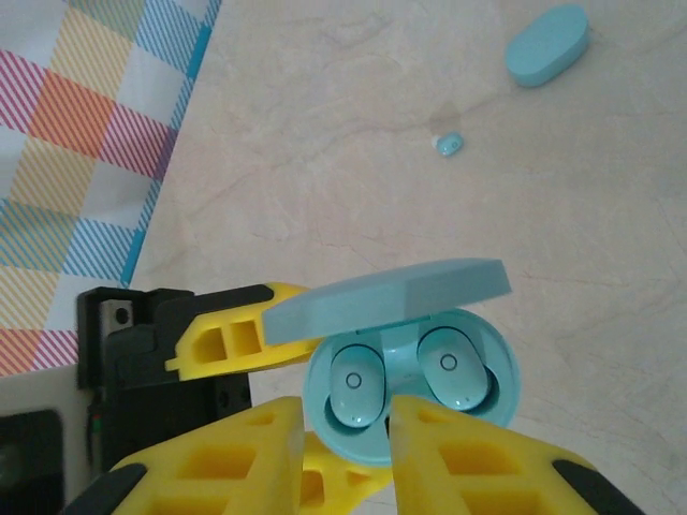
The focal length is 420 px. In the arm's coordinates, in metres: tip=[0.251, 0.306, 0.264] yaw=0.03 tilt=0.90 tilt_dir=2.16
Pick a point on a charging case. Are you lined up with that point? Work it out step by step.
Charging case: at (411, 377)
Where the gripper would land if lowered straight down: (384, 411)
Error right in the image ≈ 0.005 m
Error up in the image ≈ 0.009 m
Image right, in the arm's axes = (cos(yaw), sin(yaw)) = (cos(0.03), sin(0.03)) = (1.000, 0.030)
Image up, in the arm's axes = (-sin(yaw), cos(yaw)) = (-0.030, 1.000)
Move = error right × image right + error up × image up = 0.005 × (1.000, 0.030) + 0.009 × (-0.030, 1.000) = (0.005, 0.009) m
Goal = tip + move = (0.251, 0.306) + (0.005, 0.009) = (0.256, 0.315) m
Distance to move = √(0.005² + 0.009²) = 0.010 m
Lined up (within 0.02 m)? 0.010 < 0.02, so yes
